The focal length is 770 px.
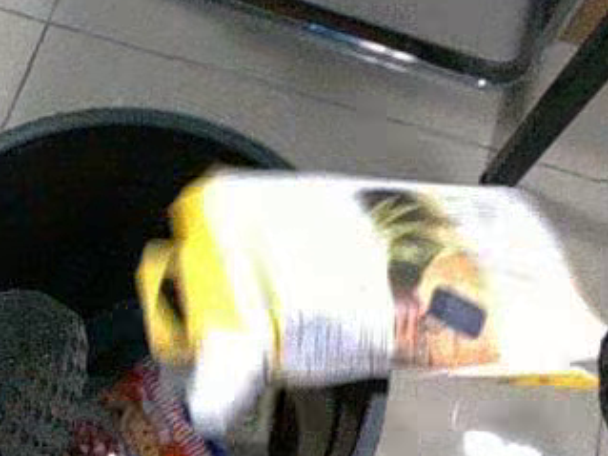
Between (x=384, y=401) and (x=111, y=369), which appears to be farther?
(x=111, y=369)

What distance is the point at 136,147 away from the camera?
1.272 ft

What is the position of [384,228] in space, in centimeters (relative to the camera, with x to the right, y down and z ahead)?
(3.6, 0.0, 35.0)

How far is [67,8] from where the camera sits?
0.689m

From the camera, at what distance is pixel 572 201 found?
0.684 metres

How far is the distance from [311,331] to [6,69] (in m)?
0.470

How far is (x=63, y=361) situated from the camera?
9.2 cm

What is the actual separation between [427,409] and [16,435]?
0.551m

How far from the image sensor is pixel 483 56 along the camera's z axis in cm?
72.7

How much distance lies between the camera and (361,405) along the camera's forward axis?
1.233 ft

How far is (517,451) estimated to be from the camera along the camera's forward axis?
0.598 m

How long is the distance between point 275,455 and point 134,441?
0.101 m

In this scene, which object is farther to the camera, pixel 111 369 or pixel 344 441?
pixel 111 369

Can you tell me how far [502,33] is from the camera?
0.737 m

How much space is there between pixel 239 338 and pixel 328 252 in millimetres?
57

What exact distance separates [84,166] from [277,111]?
0.989 feet

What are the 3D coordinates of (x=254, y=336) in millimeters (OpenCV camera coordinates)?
(-20, 43, 303)

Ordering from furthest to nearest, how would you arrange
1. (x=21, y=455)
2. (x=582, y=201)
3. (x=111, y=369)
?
(x=582, y=201)
(x=111, y=369)
(x=21, y=455)

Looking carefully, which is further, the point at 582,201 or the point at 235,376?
the point at 582,201

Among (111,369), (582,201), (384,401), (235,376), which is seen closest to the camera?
(235,376)

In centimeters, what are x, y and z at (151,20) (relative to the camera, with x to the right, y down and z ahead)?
(-13.6, -18.4, 69.4)

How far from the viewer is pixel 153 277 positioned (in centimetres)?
32.4

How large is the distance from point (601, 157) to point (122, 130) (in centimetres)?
48.5
